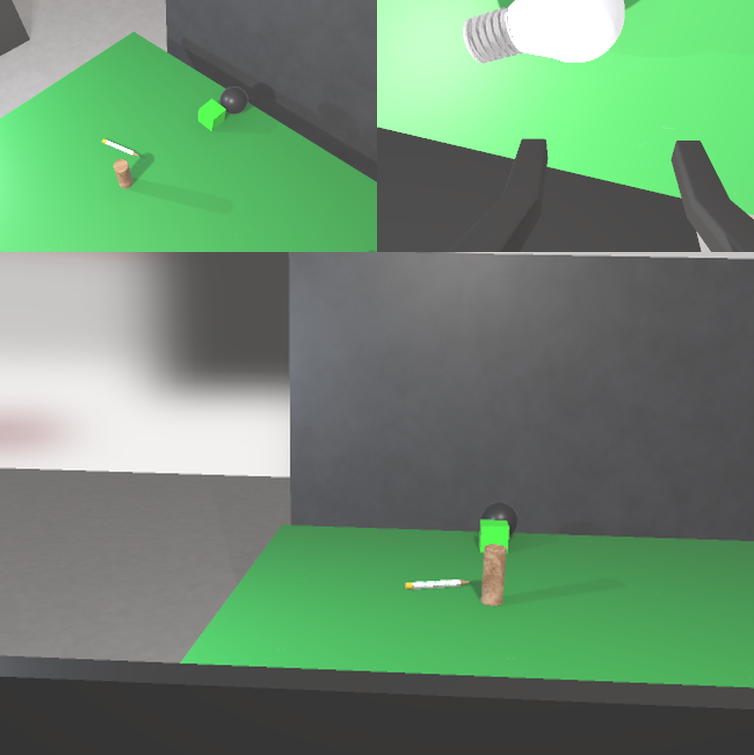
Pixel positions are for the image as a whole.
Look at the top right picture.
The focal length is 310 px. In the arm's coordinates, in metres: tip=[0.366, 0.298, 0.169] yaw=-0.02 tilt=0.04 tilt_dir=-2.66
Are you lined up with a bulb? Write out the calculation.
Bulb: pixel (553, 18)
Spot straight below the gripper: (605, 25)
Error right in the image ≈ -0.025 m
Error up in the image ≈ 0.028 m
Image right, in the arm's axes = (cos(yaw), sin(yaw)) = (cos(-0.02), sin(-0.02)) = (1.000, -0.020)
Image up, in the arm's axes = (-sin(yaw), cos(yaw)) = (0.020, 1.000)
Move = error right × image right + error up × image up = -0.025 × (1.000, -0.020) + 0.028 × (0.020, 1.000) = (-0.024, 0.029) m
New position = tip + move = (0.366, 0.298) + (-0.024, 0.029) = (0.342, 0.327) m
Distance to move = √((-0.024)² + 0.029²) = 0.038 m
Lined up (within 0.02 m)? 0.038 ≥ 0.02, so no
